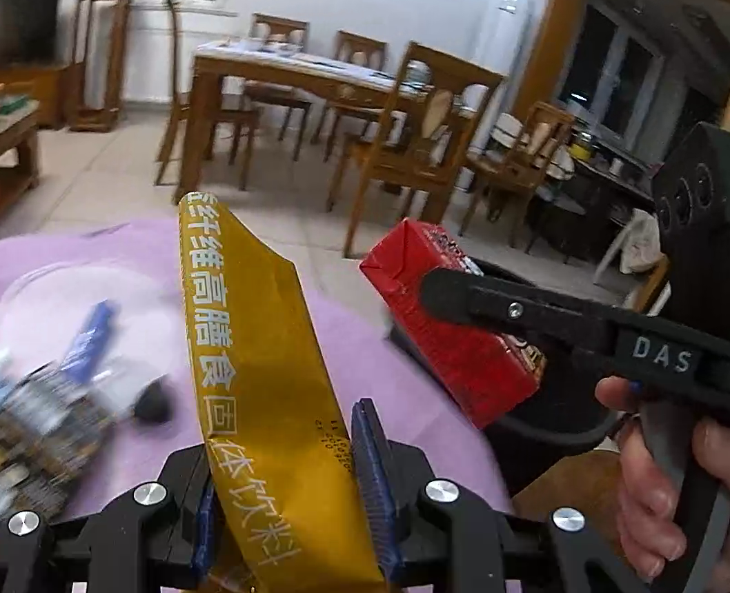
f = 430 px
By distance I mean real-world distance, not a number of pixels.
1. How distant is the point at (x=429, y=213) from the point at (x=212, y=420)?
2159 mm
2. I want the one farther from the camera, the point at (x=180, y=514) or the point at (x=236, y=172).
The point at (x=236, y=172)
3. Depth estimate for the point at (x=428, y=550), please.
65 mm
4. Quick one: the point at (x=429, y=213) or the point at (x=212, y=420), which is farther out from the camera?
The point at (x=429, y=213)
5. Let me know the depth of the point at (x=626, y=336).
116 mm
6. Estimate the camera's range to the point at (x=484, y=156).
2988 mm
